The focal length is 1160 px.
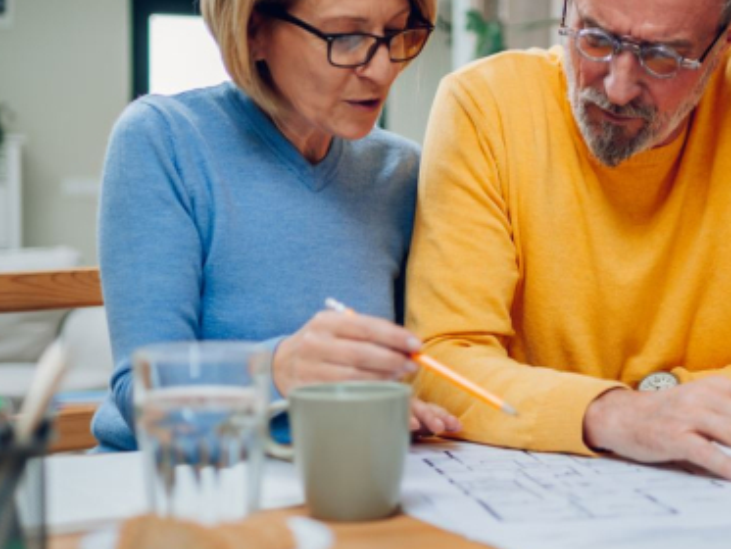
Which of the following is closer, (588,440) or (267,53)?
(588,440)

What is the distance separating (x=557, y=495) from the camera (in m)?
0.84

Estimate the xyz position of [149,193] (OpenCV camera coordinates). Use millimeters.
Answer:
(-223, -84, 1216)

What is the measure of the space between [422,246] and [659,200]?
1.03ft

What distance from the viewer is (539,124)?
139 cm

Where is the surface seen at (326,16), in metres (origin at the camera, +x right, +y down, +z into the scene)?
(-0.04, -0.28, 1.24)

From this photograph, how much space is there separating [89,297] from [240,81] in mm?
461

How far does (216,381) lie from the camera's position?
0.71 meters

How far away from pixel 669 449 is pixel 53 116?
20.3 ft

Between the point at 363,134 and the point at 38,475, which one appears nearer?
the point at 38,475

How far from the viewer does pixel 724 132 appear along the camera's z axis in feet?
4.57

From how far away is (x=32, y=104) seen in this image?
6639 millimetres

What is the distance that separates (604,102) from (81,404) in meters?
0.77

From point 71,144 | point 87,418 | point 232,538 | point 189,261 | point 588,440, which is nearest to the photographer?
point 232,538

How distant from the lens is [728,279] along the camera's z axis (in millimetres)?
1361

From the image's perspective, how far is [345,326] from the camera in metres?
0.94

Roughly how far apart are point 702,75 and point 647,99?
0.09m

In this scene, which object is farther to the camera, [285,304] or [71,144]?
[71,144]

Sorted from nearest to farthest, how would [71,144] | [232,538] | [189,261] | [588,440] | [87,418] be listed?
[232,538] → [588,440] → [189,261] → [87,418] → [71,144]

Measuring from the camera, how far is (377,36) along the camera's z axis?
4.13 ft

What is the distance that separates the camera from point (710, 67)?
1.33 metres

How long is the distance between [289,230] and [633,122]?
41 cm

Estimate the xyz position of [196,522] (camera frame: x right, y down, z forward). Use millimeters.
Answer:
(-83, 123, 578)
